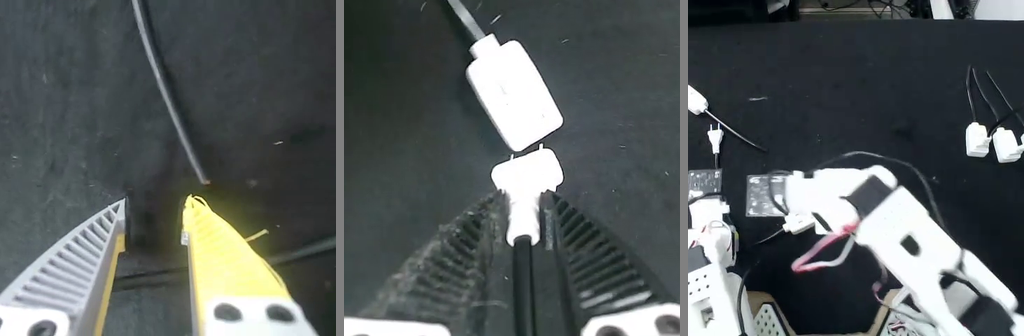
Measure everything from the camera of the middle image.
In real life, the white socket near x=515, y=95 is about 57mm long.
The real-world distance between the white two-prong plug near x=528, y=176 and the white socket near x=515, y=95 is approximately 65mm.
In reality, the white socket near x=515, y=95 is 33mm wide.
